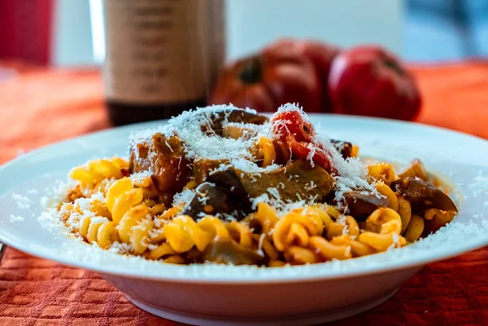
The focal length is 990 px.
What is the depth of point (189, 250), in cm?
43.8
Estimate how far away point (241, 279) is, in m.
0.38
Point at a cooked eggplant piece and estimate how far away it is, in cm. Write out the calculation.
Pixel: (289, 182)
Edge pixels: (239, 180), (334, 182)
Span in the image = √((334 - 239)² + (182 - 180)²) = 95 px
Real span ≈ 4.5 cm
Depth = focal length × real span / span in the image = 990 × 4.5 / 95 = 46.9 cm
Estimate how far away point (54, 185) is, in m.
0.54
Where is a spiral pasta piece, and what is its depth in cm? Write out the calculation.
Pixel: (193, 232)
Edge pixels: (164, 235), (227, 230)
Span in the image = √((227 - 164)² + (235 - 230)²) = 63 px
Real span ≈ 2.7 cm
Depth = focal length × real span / span in the image = 990 × 2.7 / 63 = 42.4 cm
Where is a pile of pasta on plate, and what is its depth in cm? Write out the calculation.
Pixel: (250, 196)
Edge pixels: (68, 192), (452, 202)
Span in the image = √((452 - 68)² + (202 - 192)²) = 384 px
Real span ≈ 18.1 cm
Depth = focal length × real span / span in the image = 990 × 18.1 / 384 = 46.7 cm
